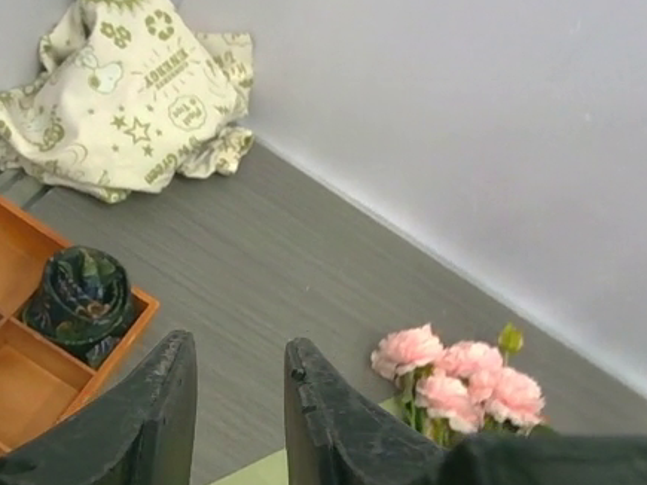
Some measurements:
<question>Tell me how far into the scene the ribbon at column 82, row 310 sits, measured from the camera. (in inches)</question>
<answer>~19.4 in</answer>
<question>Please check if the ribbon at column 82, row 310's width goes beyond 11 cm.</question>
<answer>no</answer>
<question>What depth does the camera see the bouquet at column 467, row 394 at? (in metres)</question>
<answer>~0.609 m</answer>
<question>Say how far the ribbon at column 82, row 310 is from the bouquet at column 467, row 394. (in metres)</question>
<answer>~0.365 m</answer>
